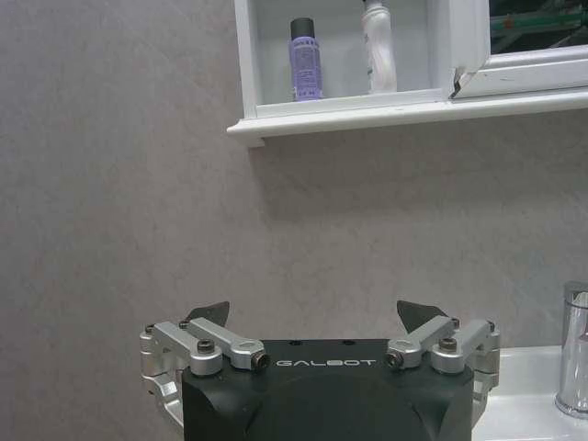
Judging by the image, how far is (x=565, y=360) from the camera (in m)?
0.53

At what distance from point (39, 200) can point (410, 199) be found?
25.57 inches

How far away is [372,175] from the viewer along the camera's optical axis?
0.59 m

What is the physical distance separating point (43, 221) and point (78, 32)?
33.7cm

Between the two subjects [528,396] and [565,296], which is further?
[528,396]

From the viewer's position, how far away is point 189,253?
24.93 inches

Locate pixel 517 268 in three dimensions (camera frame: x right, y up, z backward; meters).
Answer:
(0.362, -0.071, -0.588)

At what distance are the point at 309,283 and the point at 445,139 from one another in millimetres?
322

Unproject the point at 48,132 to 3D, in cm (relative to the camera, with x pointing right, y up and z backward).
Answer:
(-43.8, 16.3, -63.7)

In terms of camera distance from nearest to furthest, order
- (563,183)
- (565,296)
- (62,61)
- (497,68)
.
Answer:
(497,68), (565,296), (563,183), (62,61)

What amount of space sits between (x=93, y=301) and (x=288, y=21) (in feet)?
1.94

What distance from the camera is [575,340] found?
0.51m

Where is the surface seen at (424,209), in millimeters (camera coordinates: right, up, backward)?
(210, 26, -589)

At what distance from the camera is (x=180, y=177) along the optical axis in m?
0.62

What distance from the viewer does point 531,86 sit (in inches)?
18.00

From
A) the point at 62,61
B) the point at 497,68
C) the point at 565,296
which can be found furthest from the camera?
the point at 62,61

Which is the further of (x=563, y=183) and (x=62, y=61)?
(x=62, y=61)

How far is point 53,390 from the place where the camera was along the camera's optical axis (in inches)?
26.60

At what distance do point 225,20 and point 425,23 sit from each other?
32.2 centimetres

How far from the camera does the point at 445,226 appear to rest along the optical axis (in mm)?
589

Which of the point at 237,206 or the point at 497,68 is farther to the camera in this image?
the point at 237,206

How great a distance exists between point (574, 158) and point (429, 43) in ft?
0.96

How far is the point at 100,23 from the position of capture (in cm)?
61.3
